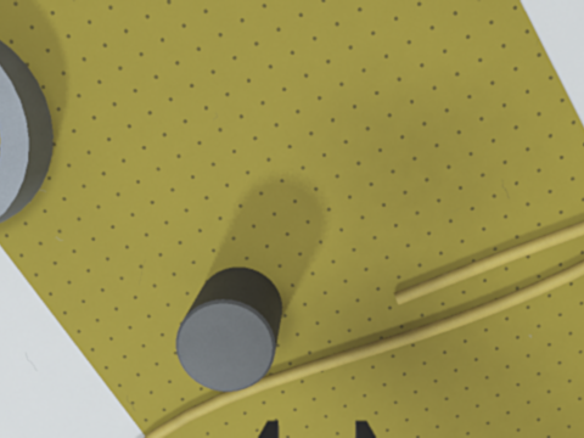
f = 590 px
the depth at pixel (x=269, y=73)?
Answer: 273 mm
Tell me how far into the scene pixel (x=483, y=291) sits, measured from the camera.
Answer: 291 mm
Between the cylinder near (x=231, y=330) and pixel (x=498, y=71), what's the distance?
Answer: 167 mm
